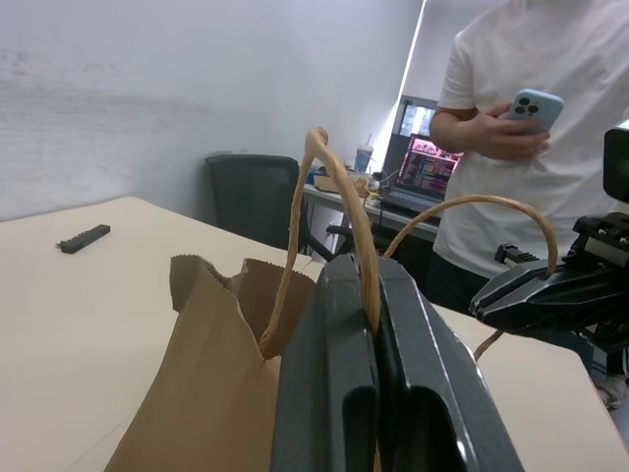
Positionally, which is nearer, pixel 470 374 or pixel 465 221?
pixel 470 374

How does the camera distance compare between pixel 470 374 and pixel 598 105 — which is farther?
pixel 598 105

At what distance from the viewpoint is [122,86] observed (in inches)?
35.26

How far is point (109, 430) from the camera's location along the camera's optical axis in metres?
0.34

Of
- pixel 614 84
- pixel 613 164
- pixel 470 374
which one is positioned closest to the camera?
pixel 470 374

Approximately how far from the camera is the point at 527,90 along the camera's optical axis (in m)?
0.64

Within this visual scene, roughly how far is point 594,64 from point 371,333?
3.038ft

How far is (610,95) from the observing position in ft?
2.40

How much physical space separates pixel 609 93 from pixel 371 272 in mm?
911

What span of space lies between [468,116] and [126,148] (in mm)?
842

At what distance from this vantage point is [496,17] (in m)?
0.84

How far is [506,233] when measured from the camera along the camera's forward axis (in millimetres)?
868

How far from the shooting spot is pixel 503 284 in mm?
194

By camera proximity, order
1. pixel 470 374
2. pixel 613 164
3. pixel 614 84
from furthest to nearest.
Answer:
pixel 614 84
pixel 613 164
pixel 470 374

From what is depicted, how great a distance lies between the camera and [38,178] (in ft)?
2.53

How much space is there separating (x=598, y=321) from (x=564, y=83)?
30.07 inches

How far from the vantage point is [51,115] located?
29.62 inches

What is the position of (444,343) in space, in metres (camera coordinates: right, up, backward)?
(0.022, -0.017, -0.063)

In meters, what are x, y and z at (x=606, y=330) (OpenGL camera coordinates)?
(0.148, -0.047, -0.191)

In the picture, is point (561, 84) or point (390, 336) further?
point (561, 84)

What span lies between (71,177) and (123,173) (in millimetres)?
154

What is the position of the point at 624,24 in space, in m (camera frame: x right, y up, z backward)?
(0.580, 0.400, -0.709)

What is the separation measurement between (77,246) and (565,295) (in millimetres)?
653
